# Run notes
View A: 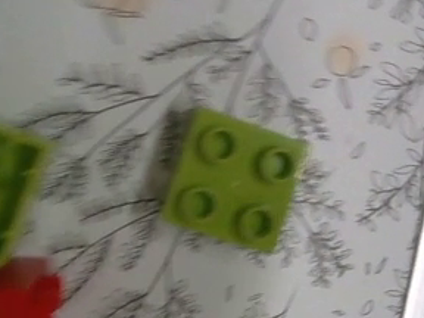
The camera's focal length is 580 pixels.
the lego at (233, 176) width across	3 cm
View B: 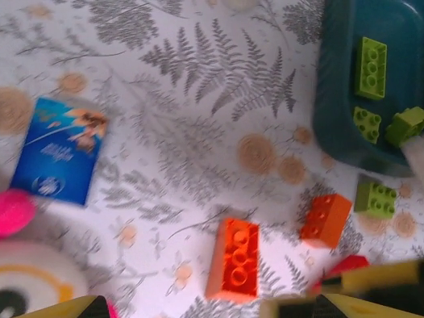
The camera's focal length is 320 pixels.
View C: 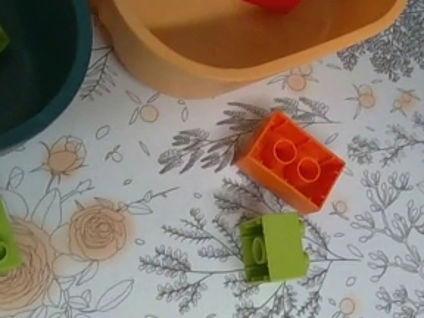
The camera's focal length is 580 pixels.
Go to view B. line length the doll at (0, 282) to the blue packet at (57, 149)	10 cm
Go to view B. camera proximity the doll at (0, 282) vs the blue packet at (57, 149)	the doll
